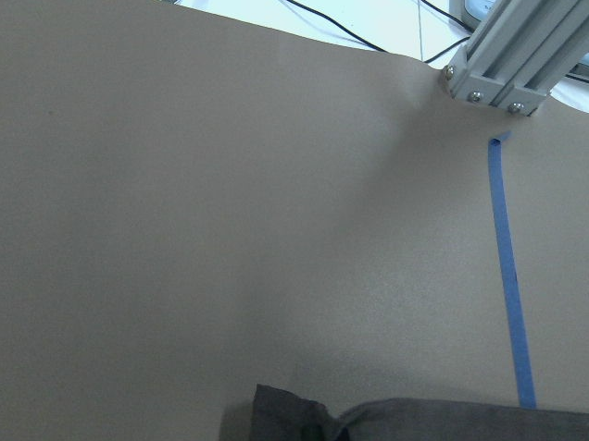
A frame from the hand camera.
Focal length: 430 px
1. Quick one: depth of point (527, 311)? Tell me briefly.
24.8 cm, roughly.
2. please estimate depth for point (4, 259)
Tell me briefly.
20.2 cm, roughly.
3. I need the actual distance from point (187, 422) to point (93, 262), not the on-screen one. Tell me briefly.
About 8.8 cm.
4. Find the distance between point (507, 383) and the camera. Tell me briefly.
Close to 22.5 cm.
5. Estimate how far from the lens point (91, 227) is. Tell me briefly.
Depth: 21.7 cm.
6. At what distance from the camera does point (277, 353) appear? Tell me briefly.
About 20.7 cm.
